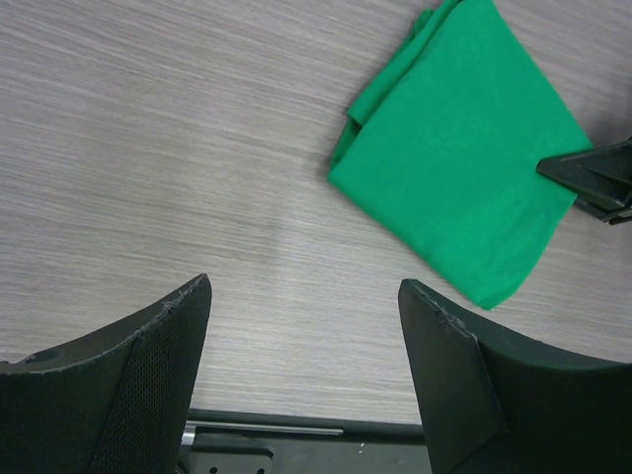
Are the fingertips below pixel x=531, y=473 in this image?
no

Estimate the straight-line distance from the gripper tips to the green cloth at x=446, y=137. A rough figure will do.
~0.25 m

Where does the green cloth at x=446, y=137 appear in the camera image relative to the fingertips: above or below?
above

